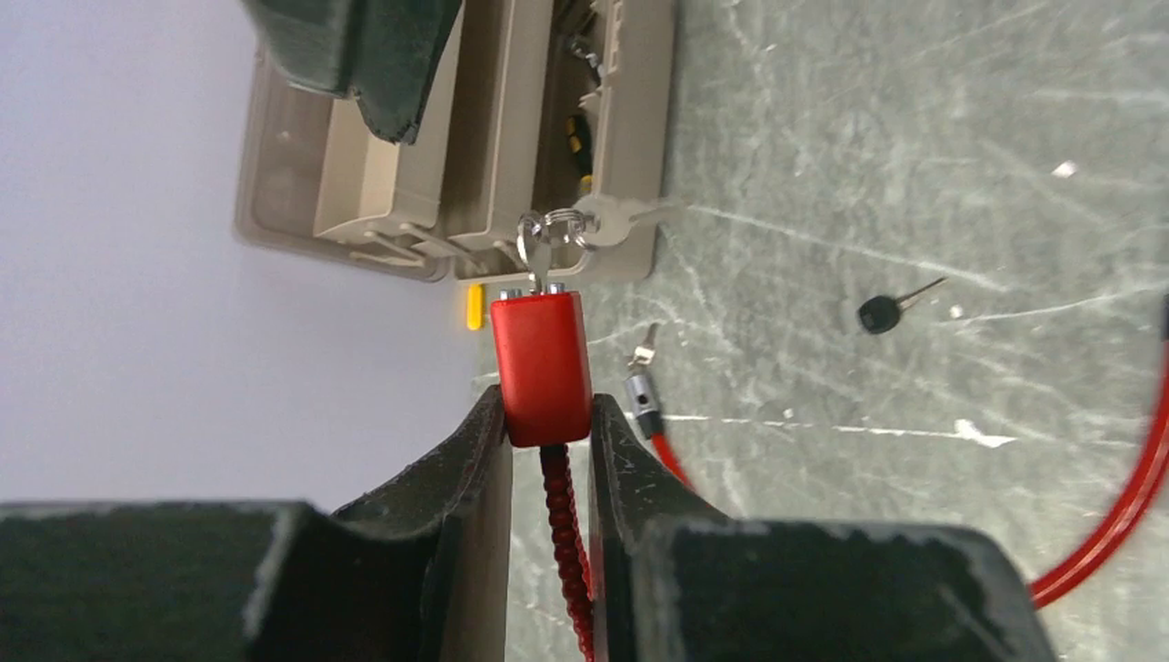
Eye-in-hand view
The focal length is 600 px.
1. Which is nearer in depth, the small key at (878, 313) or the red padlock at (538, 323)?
The red padlock
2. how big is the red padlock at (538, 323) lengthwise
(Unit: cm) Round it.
About 3 cm
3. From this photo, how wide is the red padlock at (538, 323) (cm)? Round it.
About 2 cm
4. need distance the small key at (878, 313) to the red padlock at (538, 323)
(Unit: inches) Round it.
About 16 in
